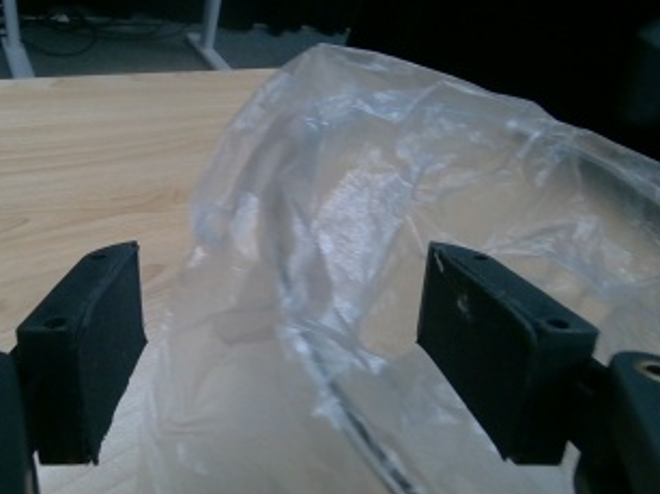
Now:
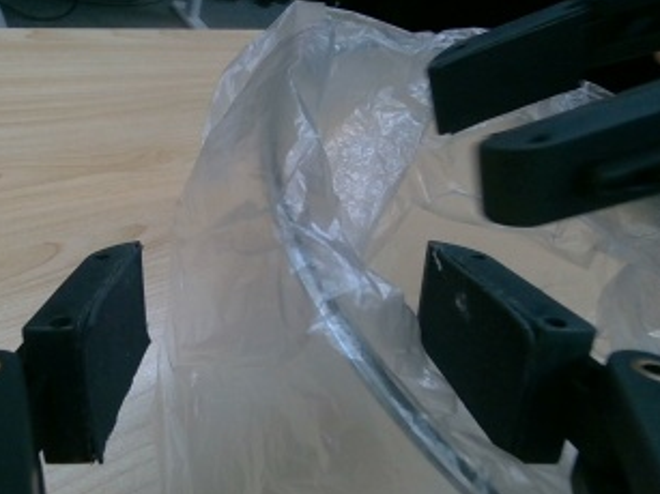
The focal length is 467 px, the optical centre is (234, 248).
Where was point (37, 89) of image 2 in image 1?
[62, 135]
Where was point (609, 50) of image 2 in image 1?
moved
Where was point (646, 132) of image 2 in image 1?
moved
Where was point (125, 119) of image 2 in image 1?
[144, 161]
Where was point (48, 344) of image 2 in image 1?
on the gripper
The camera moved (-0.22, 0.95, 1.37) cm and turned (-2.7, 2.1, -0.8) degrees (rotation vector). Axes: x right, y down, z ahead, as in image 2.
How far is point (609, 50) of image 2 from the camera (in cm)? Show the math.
Match in image 1: it moved, so can't triangulate
Depth by eye ≈ 12.8 cm
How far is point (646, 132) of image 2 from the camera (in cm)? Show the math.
Match in image 1: it moved, so can't triangulate
Depth by eye ≈ 9.0 cm
